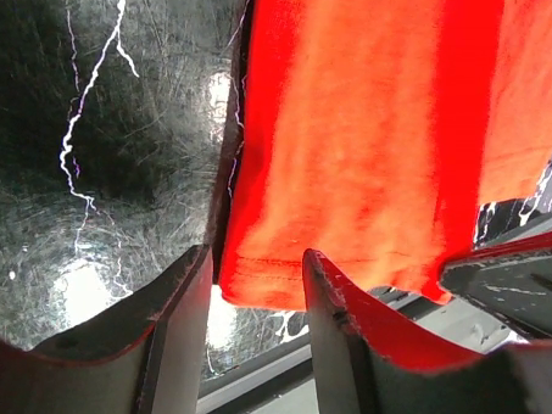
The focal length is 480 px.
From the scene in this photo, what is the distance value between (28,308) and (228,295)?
68 mm

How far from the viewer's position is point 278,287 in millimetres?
183

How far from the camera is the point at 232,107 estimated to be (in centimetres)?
14.8

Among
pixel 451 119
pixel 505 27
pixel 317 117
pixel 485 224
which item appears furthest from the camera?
pixel 485 224

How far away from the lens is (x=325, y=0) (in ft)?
0.460

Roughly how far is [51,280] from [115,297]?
0.024 metres

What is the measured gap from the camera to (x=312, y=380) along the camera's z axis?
27.6 cm

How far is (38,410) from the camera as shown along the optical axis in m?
0.043

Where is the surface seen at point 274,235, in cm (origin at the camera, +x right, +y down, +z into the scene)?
(-0.1, 1.0, 17.0)

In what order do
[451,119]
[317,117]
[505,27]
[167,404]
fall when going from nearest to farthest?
1. [167,404]
2. [317,117]
3. [451,119]
4. [505,27]

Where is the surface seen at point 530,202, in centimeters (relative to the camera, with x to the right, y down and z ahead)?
(18.3, -0.3, 34.4)

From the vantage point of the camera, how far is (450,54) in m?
0.177

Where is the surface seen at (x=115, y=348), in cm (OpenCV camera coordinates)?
(-2.4, 2.1, 7.0)

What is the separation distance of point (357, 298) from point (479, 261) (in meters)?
0.115

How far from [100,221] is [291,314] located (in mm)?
117

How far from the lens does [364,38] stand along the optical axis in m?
0.156

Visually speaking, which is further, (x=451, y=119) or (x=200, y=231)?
(x=451, y=119)

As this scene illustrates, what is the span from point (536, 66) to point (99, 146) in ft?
0.733

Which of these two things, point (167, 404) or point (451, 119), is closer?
point (167, 404)

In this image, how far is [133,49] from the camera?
0.120 metres

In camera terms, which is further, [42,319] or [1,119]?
[42,319]

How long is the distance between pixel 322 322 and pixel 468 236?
113 millimetres

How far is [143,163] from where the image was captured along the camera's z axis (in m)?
0.139
